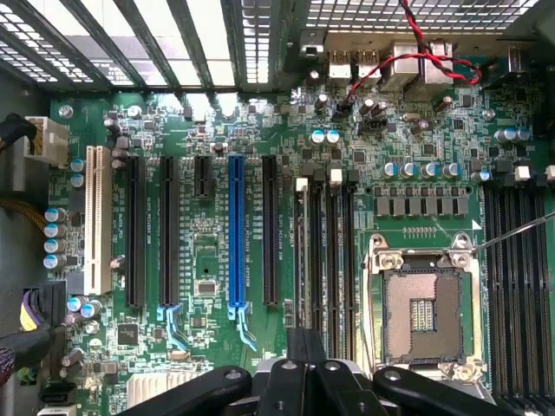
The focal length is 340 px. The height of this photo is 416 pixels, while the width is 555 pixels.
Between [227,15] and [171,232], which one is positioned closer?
[227,15]

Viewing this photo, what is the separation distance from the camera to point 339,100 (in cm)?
22.0

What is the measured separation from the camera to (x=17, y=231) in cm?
19.0

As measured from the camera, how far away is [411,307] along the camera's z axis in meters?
0.215

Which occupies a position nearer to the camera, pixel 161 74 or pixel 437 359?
pixel 161 74

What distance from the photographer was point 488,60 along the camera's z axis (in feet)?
0.703

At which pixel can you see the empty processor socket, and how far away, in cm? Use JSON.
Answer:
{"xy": [423, 314], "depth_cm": 21.6}

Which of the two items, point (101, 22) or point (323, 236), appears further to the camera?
point (323, 236)

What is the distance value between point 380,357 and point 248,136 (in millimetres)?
161

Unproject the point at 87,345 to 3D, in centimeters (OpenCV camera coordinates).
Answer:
(-11.5, 8.1, 20.5)

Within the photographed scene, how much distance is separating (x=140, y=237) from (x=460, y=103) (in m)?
0.223

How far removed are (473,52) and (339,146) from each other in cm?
9.9

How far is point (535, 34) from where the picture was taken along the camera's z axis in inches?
7.42

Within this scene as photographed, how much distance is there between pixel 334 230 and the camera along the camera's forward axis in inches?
8.40

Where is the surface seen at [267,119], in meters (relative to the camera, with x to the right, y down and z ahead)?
(-0.006, -0.059, 0.218)

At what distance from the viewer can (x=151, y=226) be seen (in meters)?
0.210

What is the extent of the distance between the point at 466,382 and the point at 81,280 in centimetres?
24.3

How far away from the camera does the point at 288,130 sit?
218mm
